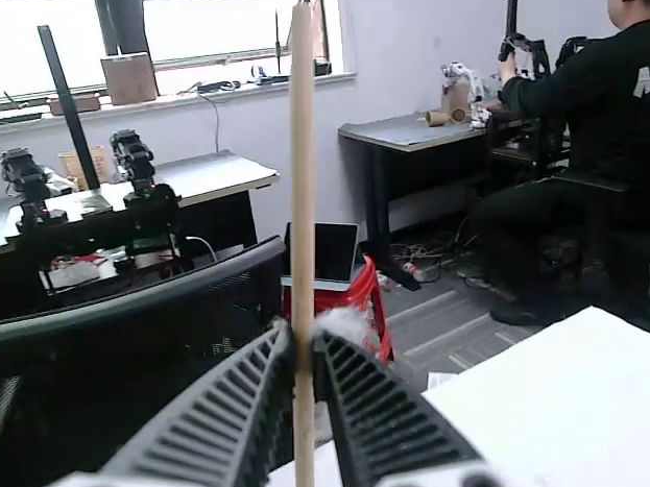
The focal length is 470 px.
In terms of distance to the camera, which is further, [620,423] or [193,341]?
[193,341]

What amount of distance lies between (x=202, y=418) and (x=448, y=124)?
2.385m

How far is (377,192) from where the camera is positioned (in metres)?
2.482

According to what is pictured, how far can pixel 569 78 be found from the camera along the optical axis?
4.836 feet

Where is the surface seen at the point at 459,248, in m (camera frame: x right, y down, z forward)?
(0.734, 0.029, 2.567)

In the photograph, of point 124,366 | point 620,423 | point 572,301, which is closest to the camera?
point 620,423

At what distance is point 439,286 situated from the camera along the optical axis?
7.398ft

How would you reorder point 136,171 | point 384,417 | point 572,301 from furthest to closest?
point 572,301 > point 136,171 > point 384,417

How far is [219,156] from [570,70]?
1340 mm

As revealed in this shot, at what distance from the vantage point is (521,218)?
1.786 meters

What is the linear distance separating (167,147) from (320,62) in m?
0.869

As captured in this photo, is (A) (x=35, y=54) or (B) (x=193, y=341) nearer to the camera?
(B) (x=193, y=341)

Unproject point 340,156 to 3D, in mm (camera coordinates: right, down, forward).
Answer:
(83, -459, 2498)

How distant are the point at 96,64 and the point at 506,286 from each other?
79.17 inches

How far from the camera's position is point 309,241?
0.132m

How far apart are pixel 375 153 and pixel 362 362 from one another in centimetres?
236.3

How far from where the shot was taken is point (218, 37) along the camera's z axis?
2179 mm

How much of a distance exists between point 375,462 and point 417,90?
2.708 m

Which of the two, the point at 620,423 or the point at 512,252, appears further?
the point at 512,252

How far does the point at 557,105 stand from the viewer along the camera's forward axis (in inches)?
60.27

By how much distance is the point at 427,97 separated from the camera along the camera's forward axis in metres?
2.633

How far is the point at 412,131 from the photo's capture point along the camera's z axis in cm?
223.3

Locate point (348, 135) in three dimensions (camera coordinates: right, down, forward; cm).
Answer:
(12.2, -55.0, 239.1)
